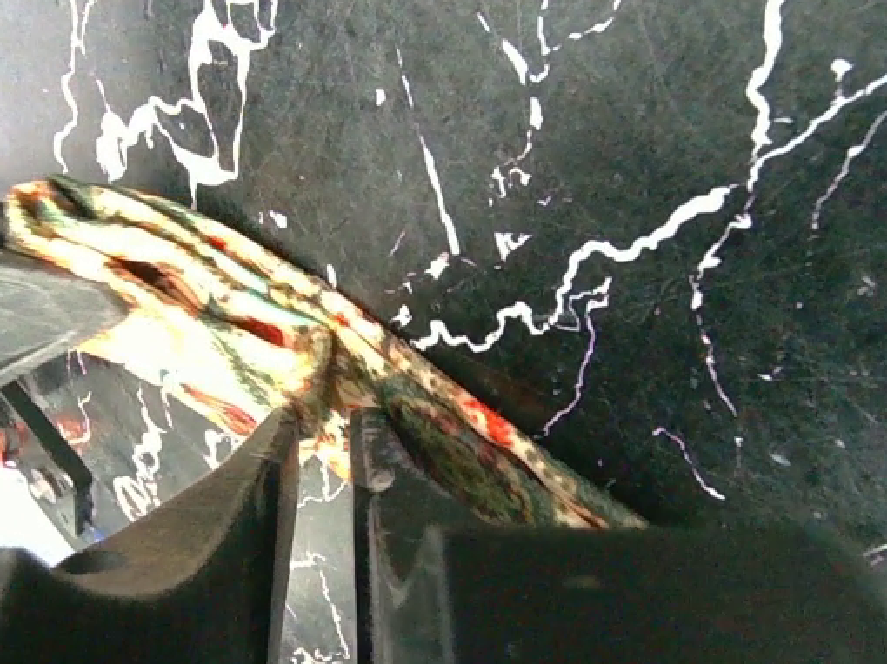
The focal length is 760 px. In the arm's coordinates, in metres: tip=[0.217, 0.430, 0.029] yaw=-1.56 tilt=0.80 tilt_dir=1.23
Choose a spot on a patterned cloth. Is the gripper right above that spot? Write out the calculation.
Patterned cloth: pixel (237, 334)
Spot straight below the gripper: (319, 421)
Error right in the image ~ -0.018 m
Error up in the image ~ 0.014 m
Image right, in the arm's axes = (cos(yaw), sin(yaw)) = (cos(-1.56), sin(-1.56)) = (0.011, -1.000)
Image up, in the arm's axes = (-sin(yaw), cos(yaw)) = (1.000, 0.011)
Move = error right * image right + error up * image up = -0.018 * (0.011, -1.000) + 0.014 * (1.000, 0.011) = (0.014, 0.018) m
New position = tip + move = (0.217, 0.430) + (0.014, 0.018) = (0.231, 0.448) m
Distance to move = sqrt(0.014**2 + 0.018**2) = 0.023 m
Lined up (within 0.02 m)? 0.023 >= 0.02, so no
